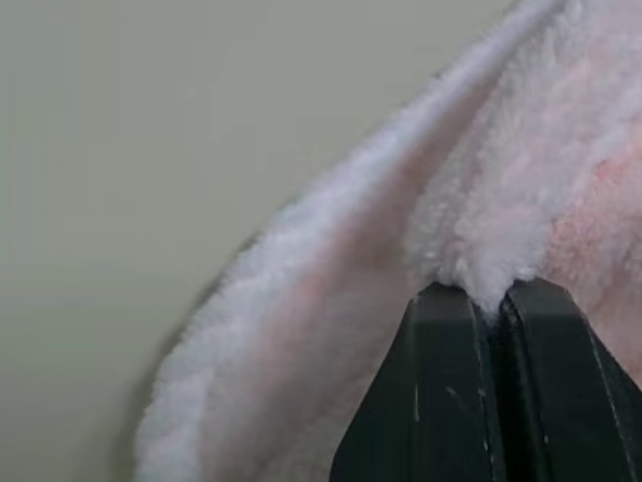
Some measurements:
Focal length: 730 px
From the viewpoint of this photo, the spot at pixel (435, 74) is 0.126 metres away.
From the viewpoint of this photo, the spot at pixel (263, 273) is 0.116 metres away.
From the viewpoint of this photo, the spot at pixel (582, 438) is 0.062 metres away.
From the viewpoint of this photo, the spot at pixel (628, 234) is 0.096 metres away.
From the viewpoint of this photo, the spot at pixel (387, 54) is 0.136 metres away.
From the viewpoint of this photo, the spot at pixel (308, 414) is 0.105 metres away.
